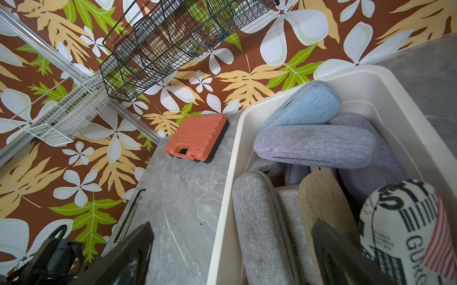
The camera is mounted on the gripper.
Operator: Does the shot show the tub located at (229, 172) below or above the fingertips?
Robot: In the shot, the tub located at (229, 172) is above the fingertips.
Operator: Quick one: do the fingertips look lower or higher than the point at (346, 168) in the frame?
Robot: In the frame, the fingertips appear lower than the point at (346, 168).
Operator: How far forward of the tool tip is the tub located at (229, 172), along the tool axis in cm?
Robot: Approximately 15.2 cm.
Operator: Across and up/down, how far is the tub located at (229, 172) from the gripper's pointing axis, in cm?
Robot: Move the gripper 0.2 cm right and 7.1 cm down.
